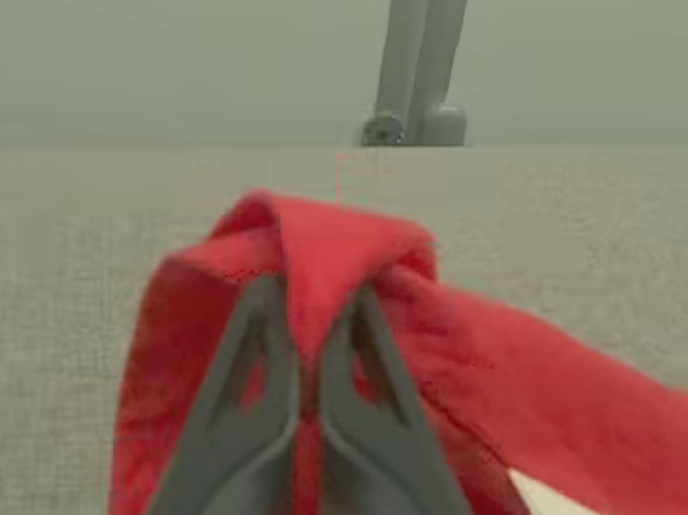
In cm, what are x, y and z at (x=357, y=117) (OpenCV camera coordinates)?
(1.2, -11.7, 71.2)

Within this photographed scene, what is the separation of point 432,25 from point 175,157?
379 millimetres

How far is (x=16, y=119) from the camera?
0.644 meters

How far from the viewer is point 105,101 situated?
652mm

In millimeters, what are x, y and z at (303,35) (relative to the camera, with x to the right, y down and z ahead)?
(-31, -172, 659)

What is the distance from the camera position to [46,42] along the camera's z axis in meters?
0.613

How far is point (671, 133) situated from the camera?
804 mm

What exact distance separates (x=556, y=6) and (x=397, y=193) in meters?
0.415

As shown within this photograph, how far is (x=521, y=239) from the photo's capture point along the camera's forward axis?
1.131ft

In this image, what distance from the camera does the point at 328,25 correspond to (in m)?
0.658

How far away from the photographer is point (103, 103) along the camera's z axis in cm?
65.2

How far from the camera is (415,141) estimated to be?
75.2cm

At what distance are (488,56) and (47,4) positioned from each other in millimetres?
357

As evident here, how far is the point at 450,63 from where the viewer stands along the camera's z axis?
718 mm

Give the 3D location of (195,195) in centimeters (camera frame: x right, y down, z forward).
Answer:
(-6.0, -2.5, 34.5)
